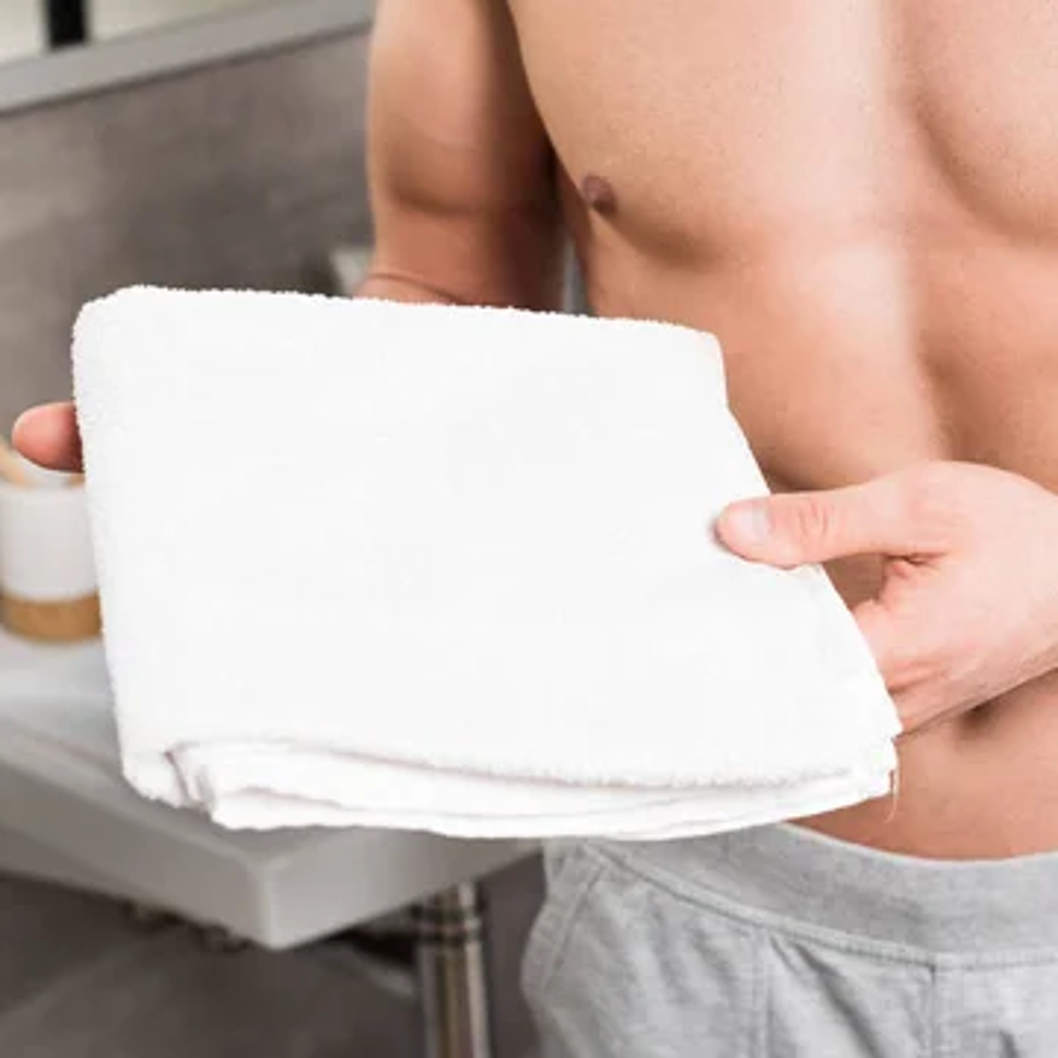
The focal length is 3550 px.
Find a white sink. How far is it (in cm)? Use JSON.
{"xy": [74, 794], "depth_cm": 192.5}
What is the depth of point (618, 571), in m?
1.22
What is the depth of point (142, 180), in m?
2.13
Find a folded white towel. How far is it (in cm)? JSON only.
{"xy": [451, 577], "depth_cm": 121.4}
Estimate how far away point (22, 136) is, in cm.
205.1
